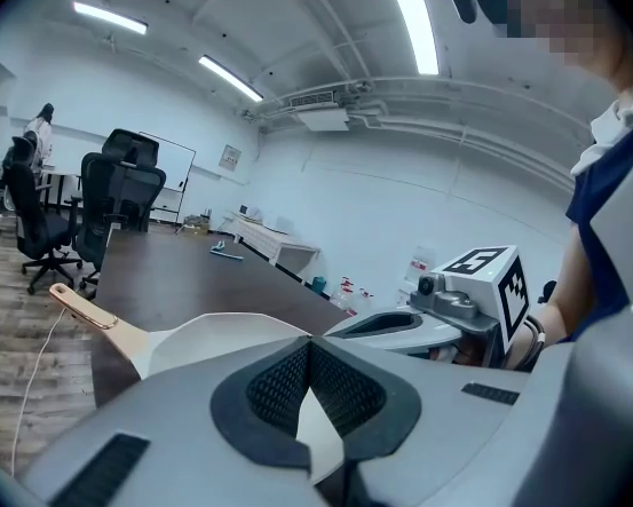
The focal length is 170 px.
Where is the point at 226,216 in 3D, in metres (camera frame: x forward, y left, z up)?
(4.456, 2.540, 1.043)

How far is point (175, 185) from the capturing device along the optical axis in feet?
9.974

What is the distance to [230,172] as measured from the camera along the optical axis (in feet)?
13.848

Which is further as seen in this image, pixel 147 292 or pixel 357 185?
pixel 357 185

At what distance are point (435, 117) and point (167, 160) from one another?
16.607 feet

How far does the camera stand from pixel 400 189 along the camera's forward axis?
256.6 cm

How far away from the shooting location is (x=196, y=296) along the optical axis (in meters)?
0.442

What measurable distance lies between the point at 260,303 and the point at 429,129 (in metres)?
3.101

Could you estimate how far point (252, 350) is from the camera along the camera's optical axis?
8.0 cm

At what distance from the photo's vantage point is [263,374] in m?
0.064

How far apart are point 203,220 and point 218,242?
3.640 meters

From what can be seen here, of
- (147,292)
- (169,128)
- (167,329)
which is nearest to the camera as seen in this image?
(167,329)

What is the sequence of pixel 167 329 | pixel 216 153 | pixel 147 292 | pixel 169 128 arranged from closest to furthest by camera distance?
pixel 167 329, pixel 147 292, pixel 169 128, pixel 216 153

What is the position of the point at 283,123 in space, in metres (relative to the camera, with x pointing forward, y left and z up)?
(4.099, 0.885, 3.651)

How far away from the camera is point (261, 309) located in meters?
0.531

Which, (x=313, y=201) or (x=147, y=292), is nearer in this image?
(x=147, y=292)

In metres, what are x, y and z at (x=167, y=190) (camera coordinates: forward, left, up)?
(3.000, 3.329, 1.438)

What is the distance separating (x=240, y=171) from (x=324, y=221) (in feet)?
10.643

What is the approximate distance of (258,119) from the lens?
404.0 cm

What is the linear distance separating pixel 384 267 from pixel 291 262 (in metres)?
1.473

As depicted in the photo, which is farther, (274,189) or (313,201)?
(274,189)

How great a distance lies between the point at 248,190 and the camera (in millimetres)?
4603

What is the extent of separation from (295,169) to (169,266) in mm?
3842
